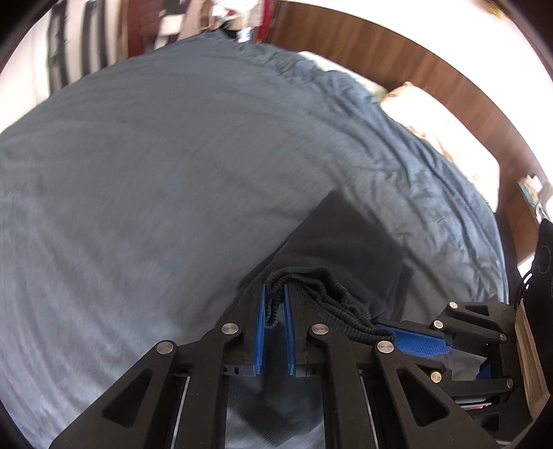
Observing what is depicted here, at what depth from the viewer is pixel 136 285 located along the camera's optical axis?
0.607 ft

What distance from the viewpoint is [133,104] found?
0.355 meters

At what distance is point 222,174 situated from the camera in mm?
294

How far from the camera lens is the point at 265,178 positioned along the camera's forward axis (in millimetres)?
311

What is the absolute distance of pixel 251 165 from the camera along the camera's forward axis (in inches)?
12.57

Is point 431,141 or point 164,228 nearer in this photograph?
point 164,228

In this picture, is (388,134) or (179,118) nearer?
(179,118)

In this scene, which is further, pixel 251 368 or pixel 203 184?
pixel 203 184

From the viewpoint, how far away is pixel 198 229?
23.9 cm

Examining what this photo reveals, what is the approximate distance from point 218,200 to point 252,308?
207 millimetres

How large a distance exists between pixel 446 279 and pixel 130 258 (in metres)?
0.499

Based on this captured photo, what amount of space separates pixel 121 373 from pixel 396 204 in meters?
0.507

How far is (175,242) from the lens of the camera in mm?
223

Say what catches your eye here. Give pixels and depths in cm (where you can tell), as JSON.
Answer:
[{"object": "wrinkled blue-grey bedspread", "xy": [173, 165], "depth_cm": 28.1}, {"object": "wooden headboard", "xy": [432, 72]}]

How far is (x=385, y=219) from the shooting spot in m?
0.343

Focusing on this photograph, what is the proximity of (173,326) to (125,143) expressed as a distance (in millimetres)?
322

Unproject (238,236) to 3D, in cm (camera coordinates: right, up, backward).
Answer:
(-4.3, -0.2, -24.9)

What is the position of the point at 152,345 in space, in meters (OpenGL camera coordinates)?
(-0.119, -0.108, -0.161)
